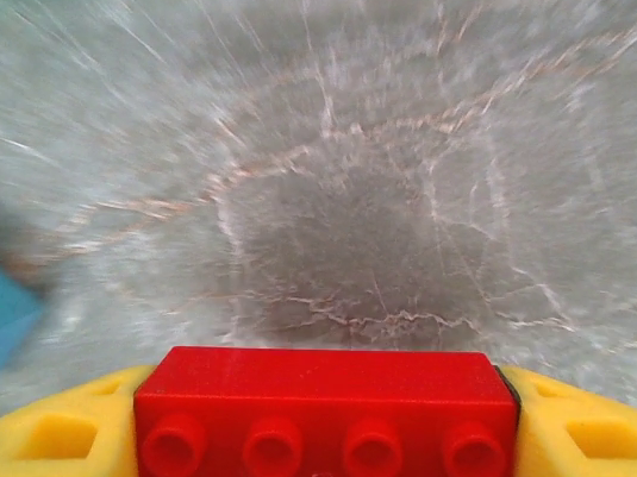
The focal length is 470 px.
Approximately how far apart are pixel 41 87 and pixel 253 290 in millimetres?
78

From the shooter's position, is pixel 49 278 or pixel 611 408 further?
pixel 49 278

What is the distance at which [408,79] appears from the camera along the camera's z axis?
0.371 ft

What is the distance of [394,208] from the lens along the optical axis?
118 millimetres

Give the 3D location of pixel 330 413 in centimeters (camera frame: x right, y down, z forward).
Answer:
(0.2, 2.6, 7.1)

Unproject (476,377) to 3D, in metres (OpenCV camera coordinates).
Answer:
(0.027, 0.023, 0.078)

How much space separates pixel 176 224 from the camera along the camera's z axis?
0.125m

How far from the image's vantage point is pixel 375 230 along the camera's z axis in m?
0.120

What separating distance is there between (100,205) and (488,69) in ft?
0.349

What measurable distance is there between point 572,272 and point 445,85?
0.189 ft

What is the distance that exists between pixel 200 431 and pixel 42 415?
0.91 inches

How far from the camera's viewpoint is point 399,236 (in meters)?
0.119

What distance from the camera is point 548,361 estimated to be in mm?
120

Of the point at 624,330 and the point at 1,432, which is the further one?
the point at 624,330

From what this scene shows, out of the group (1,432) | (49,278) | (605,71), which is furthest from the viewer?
(49,278)

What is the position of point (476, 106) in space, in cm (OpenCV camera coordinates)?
(3.9, -3.3, 11.3)

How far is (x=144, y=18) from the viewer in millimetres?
117

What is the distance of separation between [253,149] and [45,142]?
2.22 inches

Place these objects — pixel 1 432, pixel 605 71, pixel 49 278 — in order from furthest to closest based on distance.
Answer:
pixel 49 278, pixel 605 71, pixel 1 432

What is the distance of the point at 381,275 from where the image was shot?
0.121 meters

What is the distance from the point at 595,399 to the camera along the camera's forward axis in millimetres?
75

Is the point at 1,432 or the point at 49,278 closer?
the point at 1,432

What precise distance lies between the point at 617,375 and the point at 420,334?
52mm
